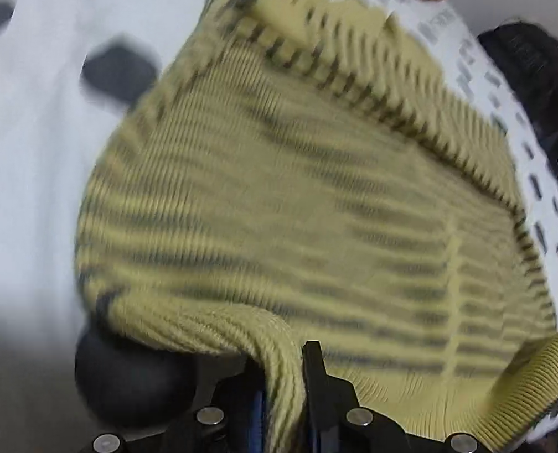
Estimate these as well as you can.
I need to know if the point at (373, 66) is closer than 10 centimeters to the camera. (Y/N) N.
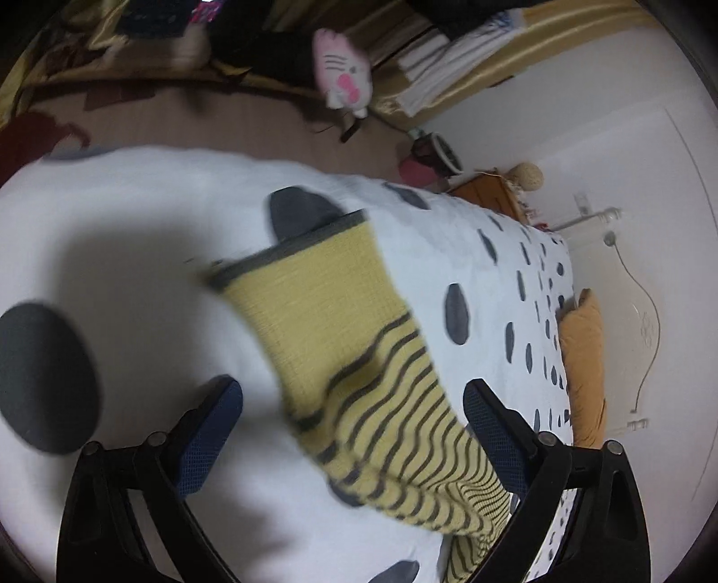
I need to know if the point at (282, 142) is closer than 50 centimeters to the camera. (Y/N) N.
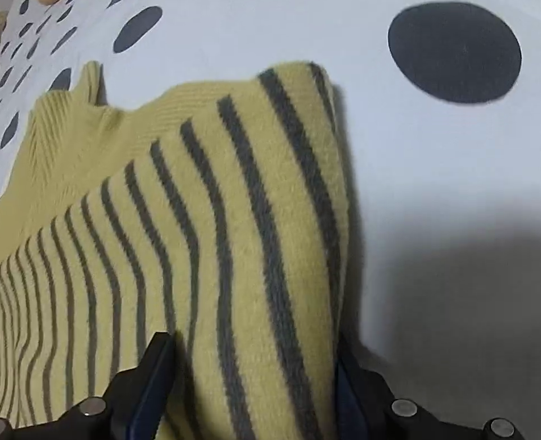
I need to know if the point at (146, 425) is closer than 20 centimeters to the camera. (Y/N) Y.
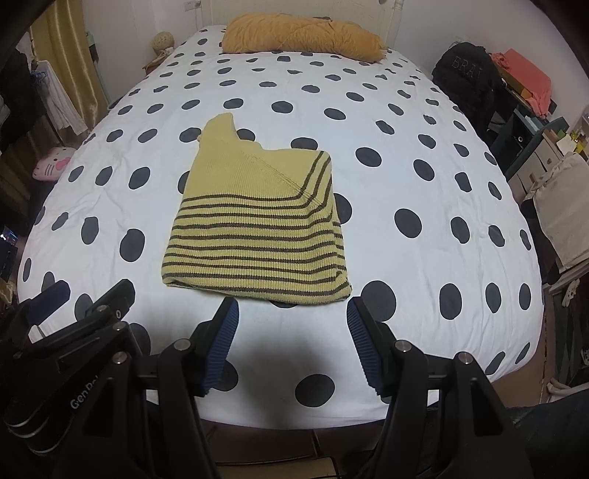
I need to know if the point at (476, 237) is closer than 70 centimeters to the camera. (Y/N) Y.
